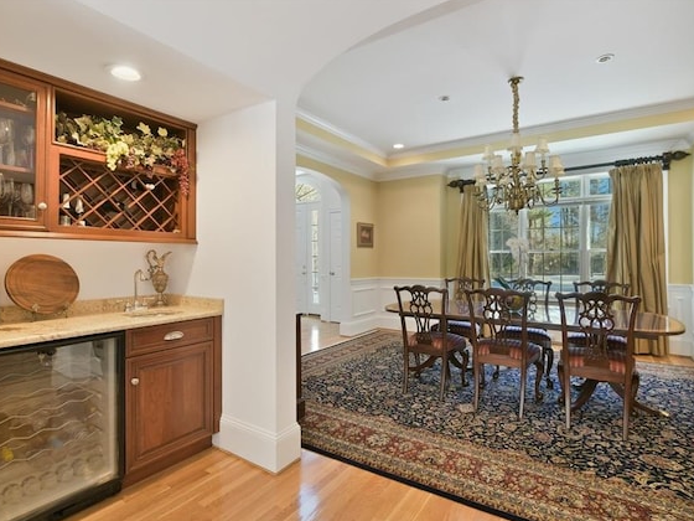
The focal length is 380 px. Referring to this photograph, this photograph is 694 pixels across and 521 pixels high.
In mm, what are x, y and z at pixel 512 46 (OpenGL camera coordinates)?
(1259, 1626, -2836)

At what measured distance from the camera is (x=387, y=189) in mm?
6491

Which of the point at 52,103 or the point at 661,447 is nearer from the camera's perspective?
the point at 52,103

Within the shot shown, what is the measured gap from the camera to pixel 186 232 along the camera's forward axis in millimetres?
2605

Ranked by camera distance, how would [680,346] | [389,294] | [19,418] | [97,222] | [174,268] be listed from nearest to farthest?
[19,418]
[97,222]
[174,268]
[680,346]
[389,294]

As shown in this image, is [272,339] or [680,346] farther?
[680,346]

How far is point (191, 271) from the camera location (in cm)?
268

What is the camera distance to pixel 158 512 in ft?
6.13

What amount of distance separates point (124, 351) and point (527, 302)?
8.77 ft

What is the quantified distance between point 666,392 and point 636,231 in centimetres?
218

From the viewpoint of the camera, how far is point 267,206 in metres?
2.28

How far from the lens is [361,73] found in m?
3.32

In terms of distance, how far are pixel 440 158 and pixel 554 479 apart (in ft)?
14.5

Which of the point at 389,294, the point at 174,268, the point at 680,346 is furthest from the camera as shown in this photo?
the point at 389,294

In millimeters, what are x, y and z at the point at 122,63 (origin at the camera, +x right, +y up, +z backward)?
(-1124, 982, -1885)

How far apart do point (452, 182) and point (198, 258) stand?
448 cm

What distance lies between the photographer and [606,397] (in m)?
3.27

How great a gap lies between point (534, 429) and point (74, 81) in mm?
3607

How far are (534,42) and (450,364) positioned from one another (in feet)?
9.98

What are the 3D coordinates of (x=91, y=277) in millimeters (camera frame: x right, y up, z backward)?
(-1649, -108, -2435)

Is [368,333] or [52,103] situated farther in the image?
[368,333]

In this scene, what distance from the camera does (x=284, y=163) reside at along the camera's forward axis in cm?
231

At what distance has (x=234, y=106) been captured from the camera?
7.77 feet
